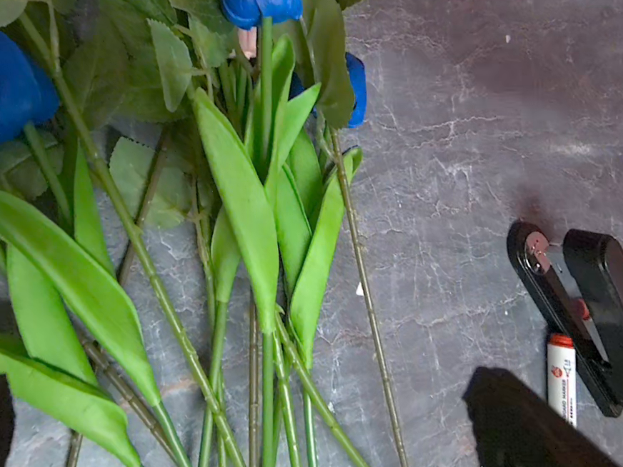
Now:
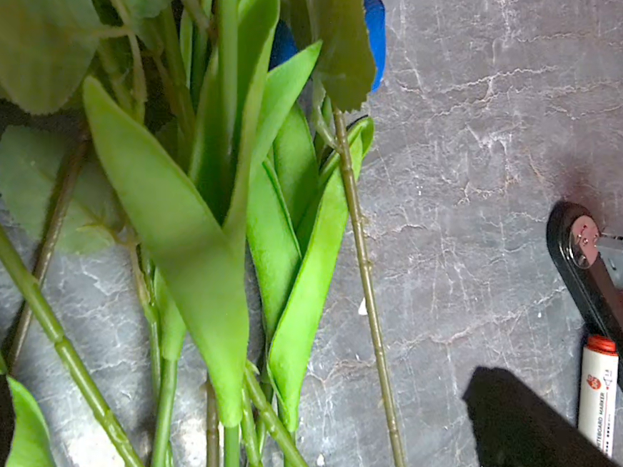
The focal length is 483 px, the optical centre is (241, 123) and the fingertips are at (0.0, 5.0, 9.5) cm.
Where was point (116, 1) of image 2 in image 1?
[200, 54]
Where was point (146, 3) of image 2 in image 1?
[213, 57]
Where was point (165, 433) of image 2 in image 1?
[218, 362]
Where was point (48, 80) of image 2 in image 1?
[166, 99]
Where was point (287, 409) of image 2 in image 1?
[304, 350]
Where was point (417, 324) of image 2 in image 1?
[403, 307]
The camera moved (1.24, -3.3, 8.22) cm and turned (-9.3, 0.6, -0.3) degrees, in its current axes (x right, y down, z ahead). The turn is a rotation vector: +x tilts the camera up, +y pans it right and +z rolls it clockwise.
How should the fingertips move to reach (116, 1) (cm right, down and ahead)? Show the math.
In image 1: (200, 54)
Lens distortion: small
With the camera's turn undone = (200, 54) rotated by (9.3, -0.6, 0.3) degrees = (194, -29)
Shift in x = 194 − 116 = 78 px
Pixels from centre = 194 − 241 = -47 px
Depth = (focal length × move right − pixels from centre × move ahead) ÷ shift = (483 × 1.24 − (-47) × 8.22) ÷ 78 = (598.92 − (-386.34)) ÷ 78 = 985.26 ÷ 78 = 12.6 cm
Right of the camera ≈ -3.3 cm
Down from the camera ≈ -3.0 cm
From the fingertips = (right, down, depth) − fingertips = (-3.3, -3.0, 12.6) − (0.0, 5.0, 9.5) = (-3.3, -8.0, 3.1) cm
Between the fingers? no
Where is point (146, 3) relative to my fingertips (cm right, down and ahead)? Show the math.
In image 1: (213, 57)
Lens distortion: small
With the camera's turn undone = (213, 57) rotated by (9.3, -0.6, 0.3) degrees = (207, -26)
Shift in x = 207 − 146 = 61 px
Pixels from centre = 207 − 241 = -34 px
Depth = (focal length × move right − pixels from centre × move ahead) ÷ shift = (483 × 1.24 − (-34) × 8.22) ÷ 61 = (598.92 − (-279.48)) ÷ 61 = 878.4 ÷ 61 = 14.4 cm
Right of the camera ≈ -2.9 cm
Down from the camera ≈ -3.4 cm
From the fingertips = (right, down, depth) − fingertips = (-2.9, -3.4, 14.4) − (0.0, 5.0, 9.5) = (-2.9, -8.4, 4.9) cm
Between the fingers? no
